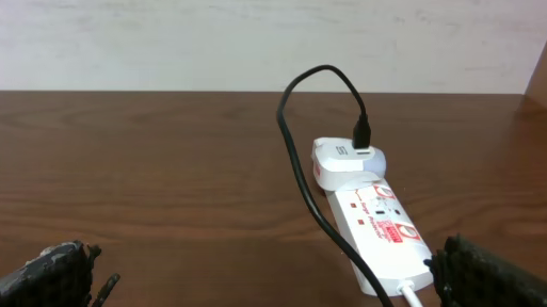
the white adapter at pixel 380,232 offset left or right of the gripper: 10.4 centimetres right.
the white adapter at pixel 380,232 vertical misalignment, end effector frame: 11.8 centimetres down.
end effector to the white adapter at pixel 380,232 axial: 16.7 centimetres.
